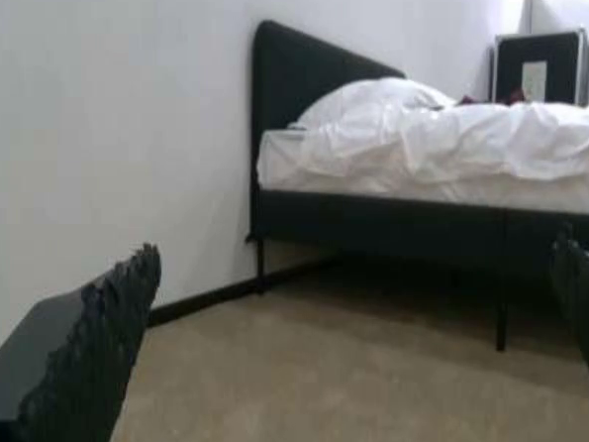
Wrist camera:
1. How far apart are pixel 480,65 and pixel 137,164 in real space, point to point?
3847 millimeters
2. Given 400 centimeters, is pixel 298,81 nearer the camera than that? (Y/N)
Y
